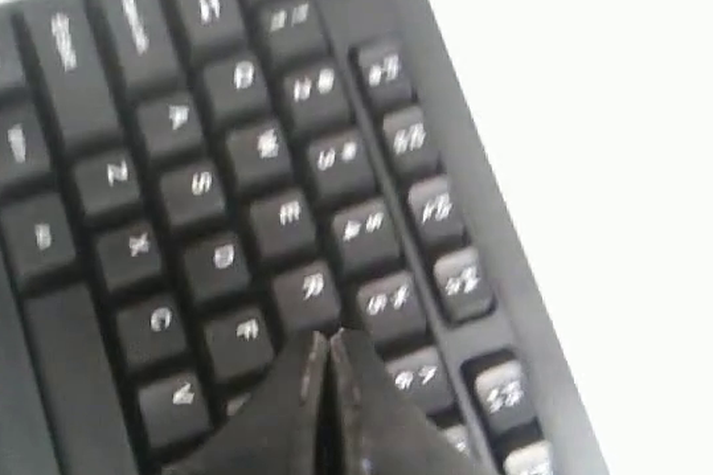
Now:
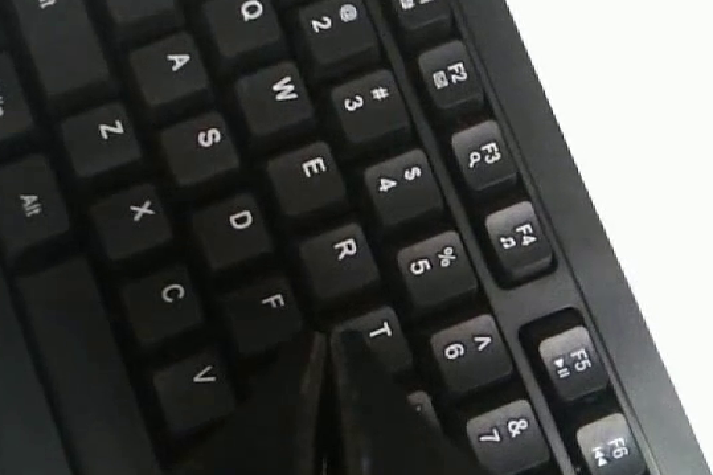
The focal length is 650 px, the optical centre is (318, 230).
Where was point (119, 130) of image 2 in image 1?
[124, 173]
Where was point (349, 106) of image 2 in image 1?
[323, 159]
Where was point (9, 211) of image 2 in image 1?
[24, 241]
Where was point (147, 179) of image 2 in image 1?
[145, 217]
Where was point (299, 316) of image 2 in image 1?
[270, 346]
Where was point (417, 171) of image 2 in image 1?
[378, 218]
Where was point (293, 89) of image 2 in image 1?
[275, 144]
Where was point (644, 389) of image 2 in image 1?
[570, 420]
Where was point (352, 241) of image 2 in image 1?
[320, 277]
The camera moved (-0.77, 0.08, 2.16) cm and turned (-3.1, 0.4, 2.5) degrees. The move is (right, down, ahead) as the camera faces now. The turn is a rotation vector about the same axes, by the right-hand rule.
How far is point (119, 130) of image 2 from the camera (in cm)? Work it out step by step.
Match in image 1: (124, 173)
Lens distortion: small
Without the rotation = (124, 173) rotated by (3.1, -0.4, -2.5) degrees = (115, 146)
Parallax in y = 146 − 130 = 16 px
Pixels from centre = 146 − 230 = -84 px
Depth = (focal length × move down − pixels from centre × move ahead) / parallax = (650 × 0.08 − (-84) × 2.16) / 16 = (52 − (-181.44)) / 16 = 233.44 / 16 = 14.6 cm
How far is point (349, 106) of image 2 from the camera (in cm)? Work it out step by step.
Match in image 1: (323, 159)
Lens distortion: small
Without the rotation = (323, 159) rotated by (3.1, -0.4, -2.5) degrees = (315, 123)
Parallax in x = 315 − 349 = -34 px
Pixels from centre = 315 − 318 = -3 px
Depth = (focal length × move right − pixels from centre × move ahead) / parallax = (650 × (-0.77) − (-3) × 2.16) / (-34) = (-500.5 − (-6.48)) / (-34) = -494.02 / (-34) = 14.5 cm
